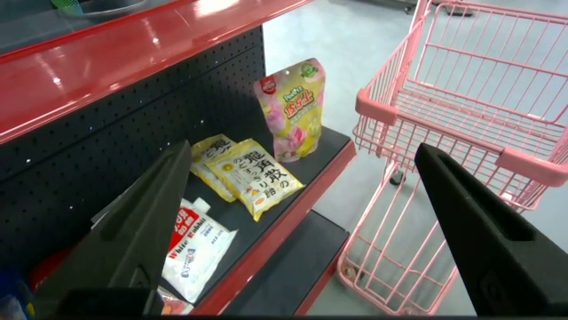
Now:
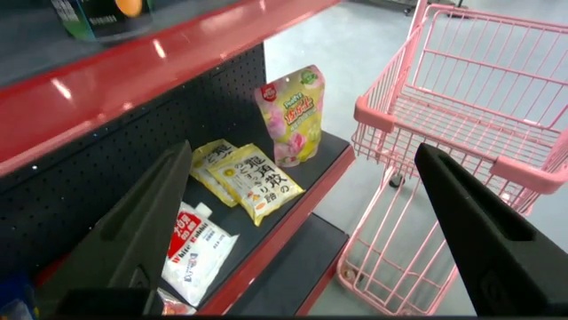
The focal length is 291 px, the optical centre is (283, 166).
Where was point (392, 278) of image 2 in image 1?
[393, 276]
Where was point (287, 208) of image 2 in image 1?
[286, 203]
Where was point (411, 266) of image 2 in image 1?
[412, 264]
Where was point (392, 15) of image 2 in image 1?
[393, 13]
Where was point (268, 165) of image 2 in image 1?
[267, 160]
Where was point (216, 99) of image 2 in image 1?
[214, 93]
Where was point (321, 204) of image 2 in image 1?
[321, 200]
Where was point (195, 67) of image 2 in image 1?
[190, 48]
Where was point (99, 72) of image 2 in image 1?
[86, 49]
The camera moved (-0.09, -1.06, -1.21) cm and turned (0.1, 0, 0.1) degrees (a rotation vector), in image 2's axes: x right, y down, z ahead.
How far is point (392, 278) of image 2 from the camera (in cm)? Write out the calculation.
In image 1: (393, 276)
Lens distortion: small
Without the rotation = (393, 276) rotated by (-0.1, 0, -0.1) degrees = (393, 276)
Shift in y = 276 - 278 = -2 px, too small to triangulate
Depth by eye ~ 96.8 cm
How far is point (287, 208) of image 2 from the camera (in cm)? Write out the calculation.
In image 1: (286, 203)
Lens distortion: small
Without the rotation = (286, 203) rotated by (-0.1, 0, -0.1) degrees = (286, 204)
Shift in y = 204 - 208 = -4 px, too small to triangulate
Depth by eye ~ 60.3 cm
